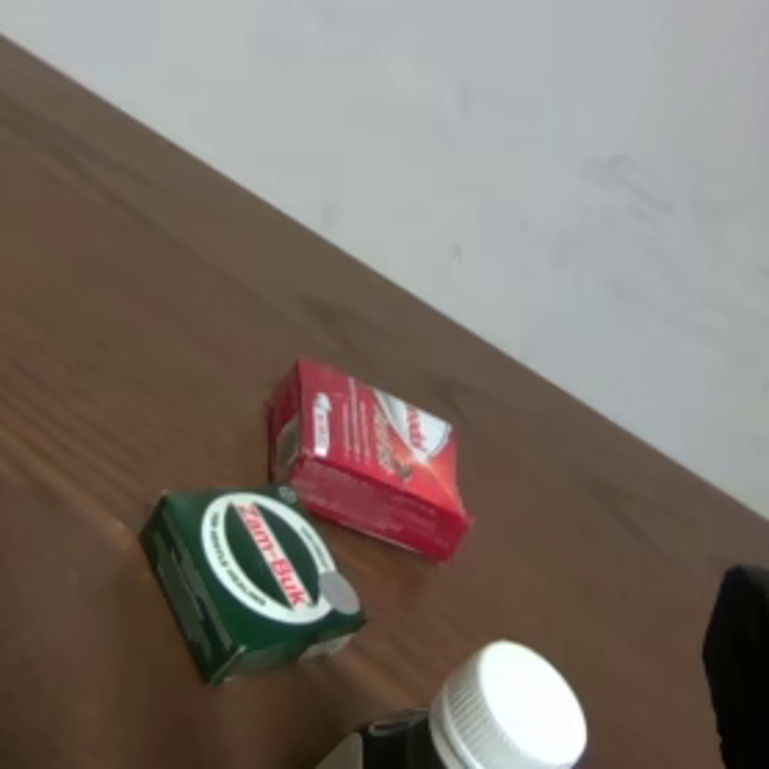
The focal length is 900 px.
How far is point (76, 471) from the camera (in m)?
0.346
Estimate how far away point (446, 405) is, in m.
0.534
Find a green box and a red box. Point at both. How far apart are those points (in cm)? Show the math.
Green box: at (264, 601), depth: about 30.1 cm
Red box: at (360, 449), depth: about 38.4 cm
Offset across the image: about 5.6 cm
Depth offset = 38.4 - 30.1 = 8.3 cm
Distance = sqrt(offset across the image^2 + depth offset^2) = sqrt(5.6^2 + 8.3^2) = 10.0 cm
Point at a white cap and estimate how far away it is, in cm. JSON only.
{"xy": [510, 723], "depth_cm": 19.2}
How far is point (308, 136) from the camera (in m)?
0.614
